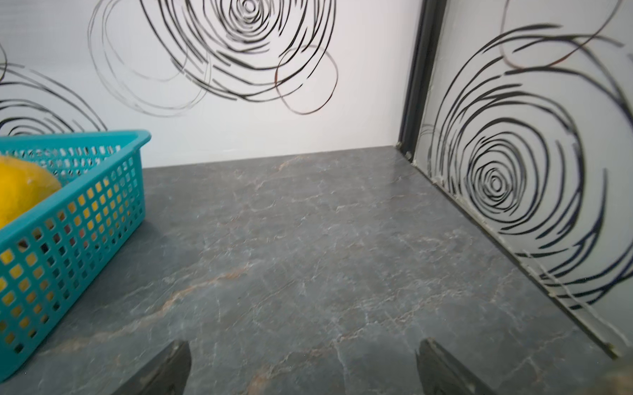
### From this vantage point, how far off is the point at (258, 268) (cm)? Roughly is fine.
Close to 25 centimetres.

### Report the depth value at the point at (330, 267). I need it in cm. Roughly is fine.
That's 25 centimetres.

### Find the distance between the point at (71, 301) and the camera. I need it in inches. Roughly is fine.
It's roughly 8 inches from the lens.

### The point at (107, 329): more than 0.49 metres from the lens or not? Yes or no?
no

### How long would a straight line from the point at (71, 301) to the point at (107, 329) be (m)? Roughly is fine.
I'd say 0.05 metres.

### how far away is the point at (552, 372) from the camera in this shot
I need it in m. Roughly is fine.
Approximately 0.18 metres.

